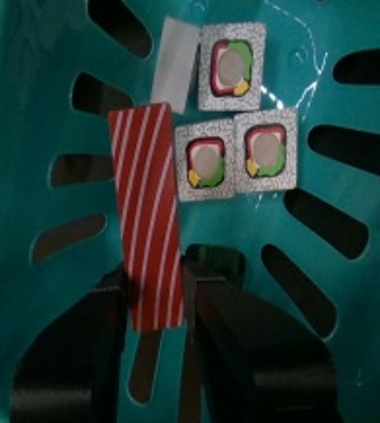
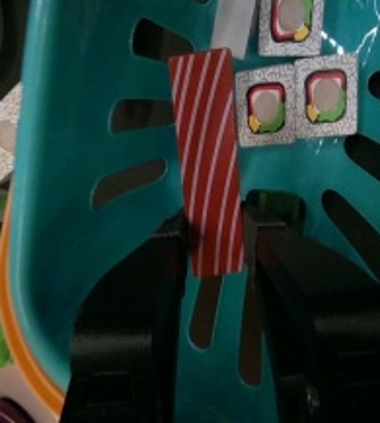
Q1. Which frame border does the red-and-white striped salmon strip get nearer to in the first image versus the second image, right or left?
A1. left

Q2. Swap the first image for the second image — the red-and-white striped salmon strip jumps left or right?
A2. right

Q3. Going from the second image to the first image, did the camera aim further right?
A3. yes

